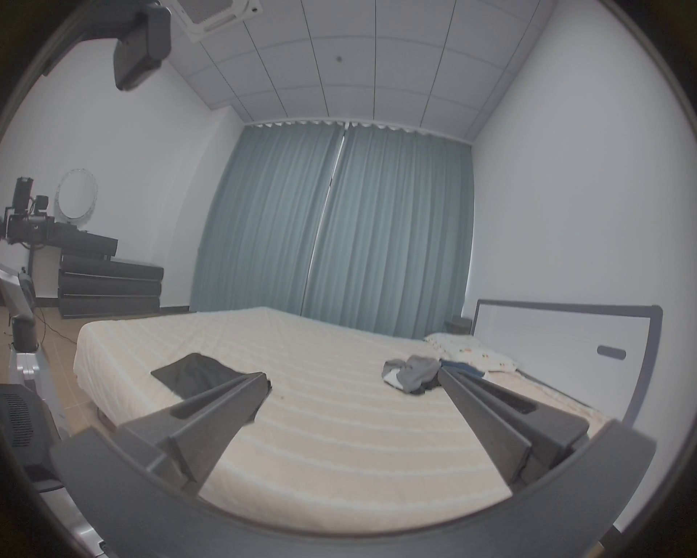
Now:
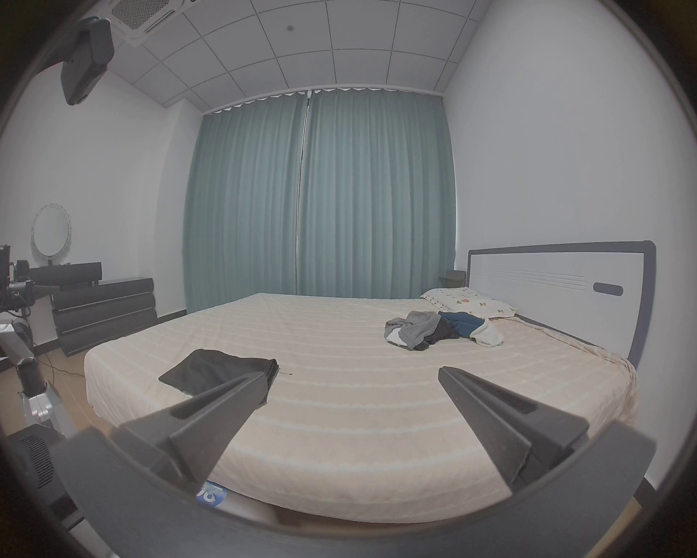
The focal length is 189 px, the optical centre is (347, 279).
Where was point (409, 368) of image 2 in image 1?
[401, 413]
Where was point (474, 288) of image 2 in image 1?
[478, 338]
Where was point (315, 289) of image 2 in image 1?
[319, 313]
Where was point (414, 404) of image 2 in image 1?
[401, 449]
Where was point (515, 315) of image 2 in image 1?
[516, 370]
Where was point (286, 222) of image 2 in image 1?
[304, 244]
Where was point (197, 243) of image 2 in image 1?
[214, 246]
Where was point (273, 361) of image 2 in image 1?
[267, 380]
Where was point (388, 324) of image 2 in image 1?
[387, 363]
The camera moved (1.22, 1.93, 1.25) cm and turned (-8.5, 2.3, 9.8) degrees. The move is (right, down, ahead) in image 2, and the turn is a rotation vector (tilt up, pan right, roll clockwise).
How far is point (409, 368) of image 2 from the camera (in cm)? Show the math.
In image 1: (401, 413)
Lens distortion: too large to triangulate
Depth by eye ≈ 53.1 cm
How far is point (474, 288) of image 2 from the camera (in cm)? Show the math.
In image 1: (478, 338)
Lens distortion: too large to triangulate
Depth by eye ≈ 144.5 cm
